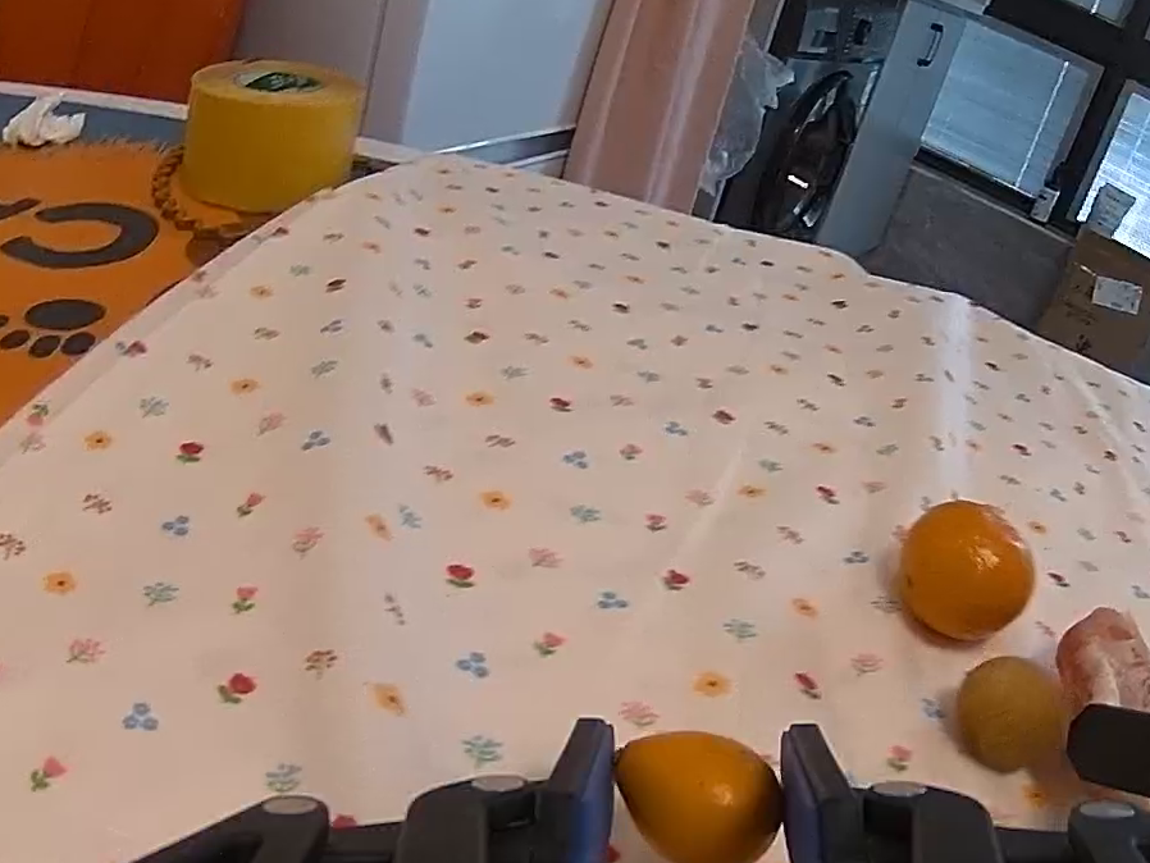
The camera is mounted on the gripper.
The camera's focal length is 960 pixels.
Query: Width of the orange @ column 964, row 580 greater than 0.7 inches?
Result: yes
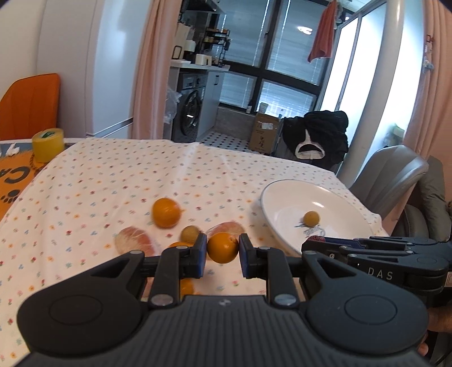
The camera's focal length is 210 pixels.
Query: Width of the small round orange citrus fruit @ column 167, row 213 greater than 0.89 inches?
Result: yes
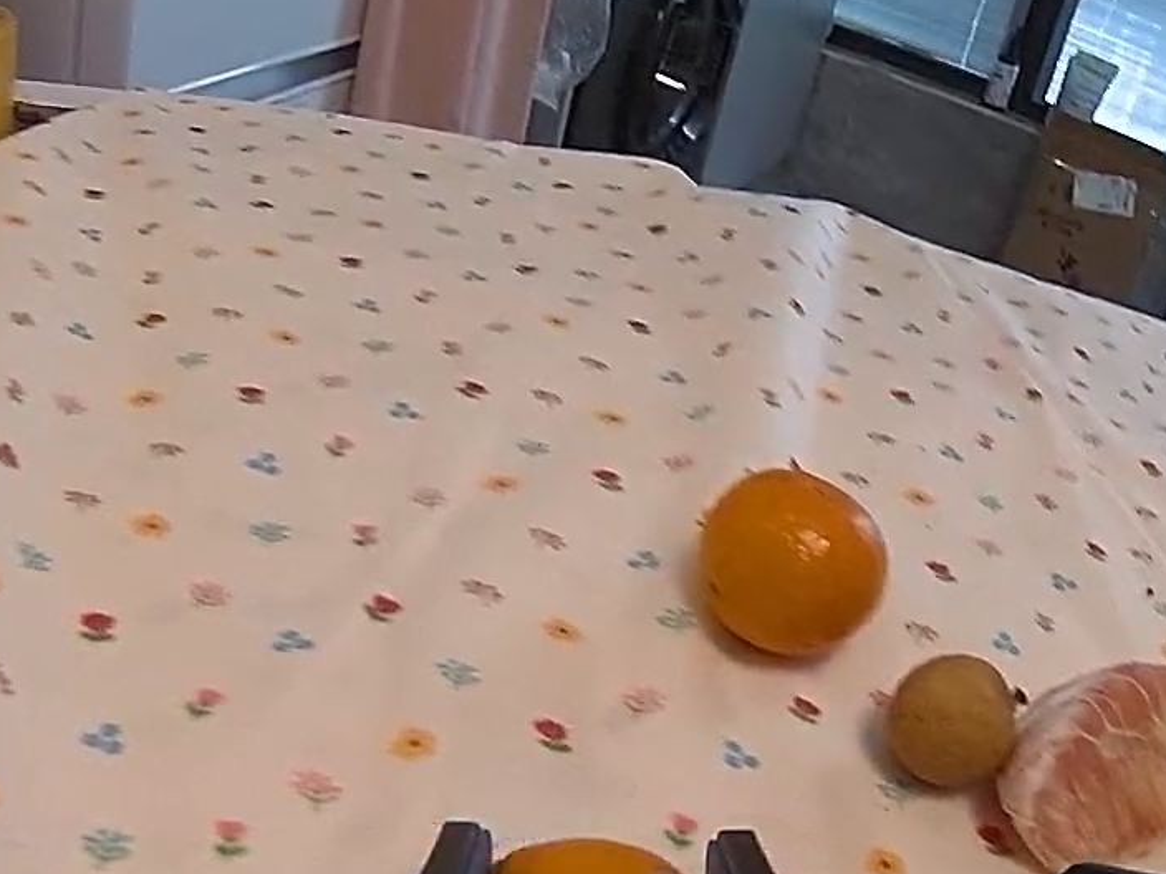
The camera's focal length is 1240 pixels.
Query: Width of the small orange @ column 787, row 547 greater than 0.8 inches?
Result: yes
